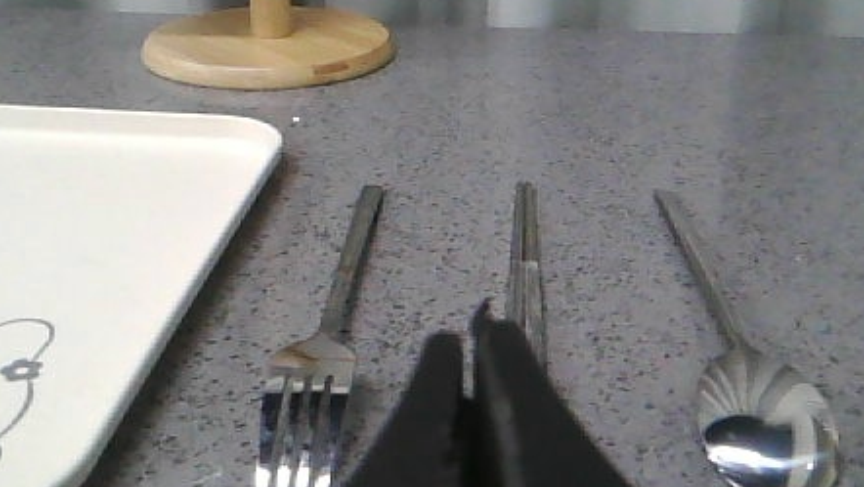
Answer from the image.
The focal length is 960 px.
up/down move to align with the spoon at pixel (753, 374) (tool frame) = 99 millimeters down
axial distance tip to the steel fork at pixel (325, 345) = 140 millimeters
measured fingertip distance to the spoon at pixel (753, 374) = 200 millimeters
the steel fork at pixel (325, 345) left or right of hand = Left
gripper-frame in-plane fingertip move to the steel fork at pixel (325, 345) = 42 millimeters left, 82 millimeters down
